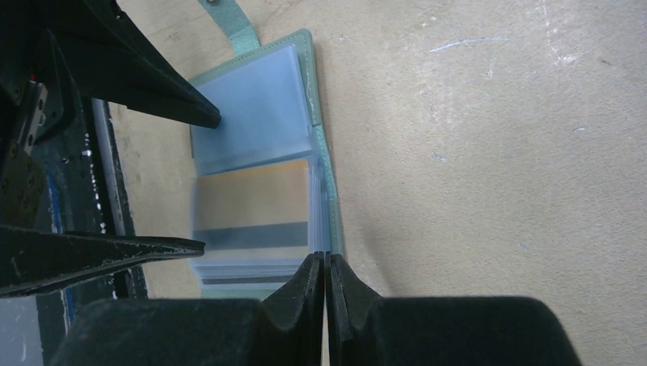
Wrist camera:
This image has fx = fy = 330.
How far is the spot at x=336, y=147 away from the spot at x=165, y=106? Use inches. A rough figure will do. Reply in plain English.
=> Around 4 inches.
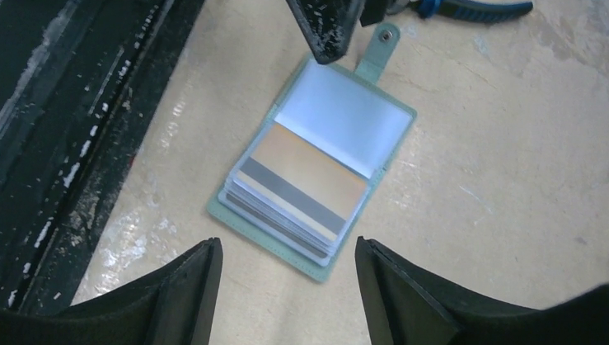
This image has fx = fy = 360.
How far is the spot at x=409, y=281 away from the spot at x=604, y=165? Use inches. A rough figure will do. Reply in plain English.
=> Around 13 inches.
